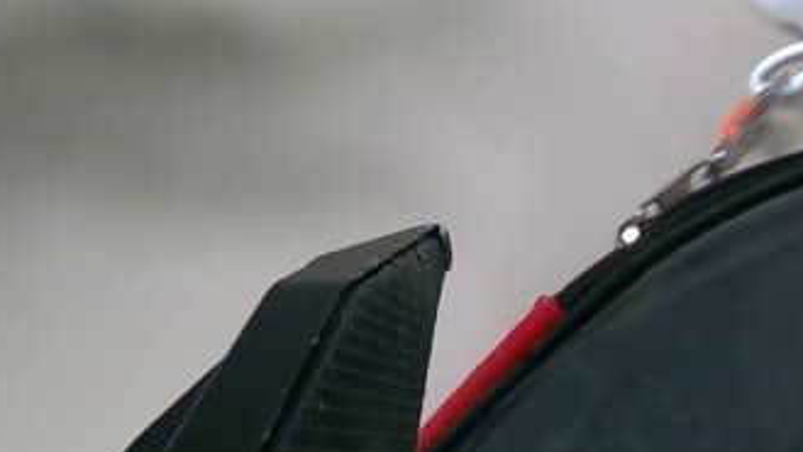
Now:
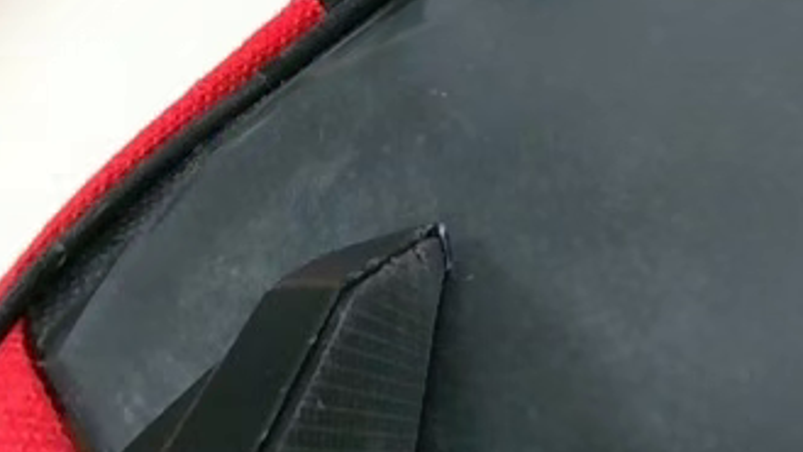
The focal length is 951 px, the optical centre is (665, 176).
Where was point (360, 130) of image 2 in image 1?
[600, 399]
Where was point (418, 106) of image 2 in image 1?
[638, 382]
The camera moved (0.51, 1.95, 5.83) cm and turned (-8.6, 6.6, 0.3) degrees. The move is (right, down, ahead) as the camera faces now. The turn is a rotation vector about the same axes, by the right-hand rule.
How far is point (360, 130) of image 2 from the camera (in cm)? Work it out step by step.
In image 1: (600, 399)
Lens distortion: small
Without the rotation = (600, 399) rotated by (8.6, -6.6, -0.3) degrees = (492, 255)
Disparity in x = 492 - 360 = 132 px
Pixels from centre = 492 - 665 = -173 px
Depth = (focal length * move right - pixels from centre * move ahead) / disparity = (951 * 0.51 - (-173) * 5.83) / 132 = (485.01 - (-1008.59)) / 132 = 1493.6 / 132 = 11.3 cm
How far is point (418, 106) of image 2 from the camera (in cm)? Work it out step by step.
In image 1: (638, 382)
Lens distortion: small
Without the rotation = (638, 382) rotated by (8.6, -6.6, -0.3) degrees = (530, 238)
Disparity in y = 238 - 106 = 132 px
Pixels from centre = 238 - 176 = 62 px
Depth = (focal length * move down - pixels from centre * move ahead) / disparity = (951 * 1.95 - 62 * 5.83) / 132 = (1854.45 - 361.46) / 132 = 1492.99 / 132 = 11.3 cm
